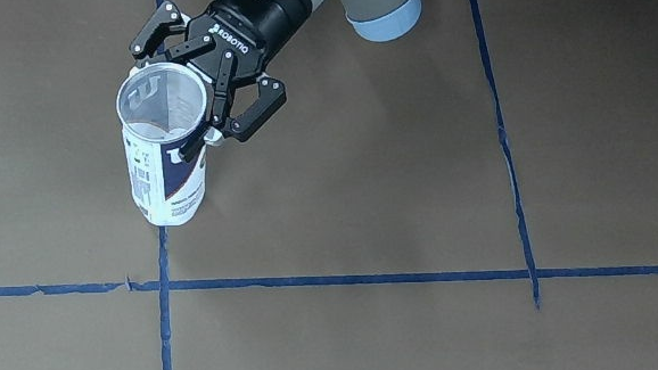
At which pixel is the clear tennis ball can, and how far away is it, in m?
(161, 104), 0.741 m
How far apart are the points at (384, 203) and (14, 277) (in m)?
0.41
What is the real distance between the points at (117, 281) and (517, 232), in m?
0.45
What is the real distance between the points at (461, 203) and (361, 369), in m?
0.23
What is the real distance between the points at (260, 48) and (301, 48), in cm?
29.2
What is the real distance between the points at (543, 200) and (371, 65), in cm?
25.5
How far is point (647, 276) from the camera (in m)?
0.86
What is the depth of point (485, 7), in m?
1.01
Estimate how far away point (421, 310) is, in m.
0.84
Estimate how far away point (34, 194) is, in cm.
87.6
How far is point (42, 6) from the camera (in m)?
0.97
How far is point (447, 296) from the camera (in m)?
0.84
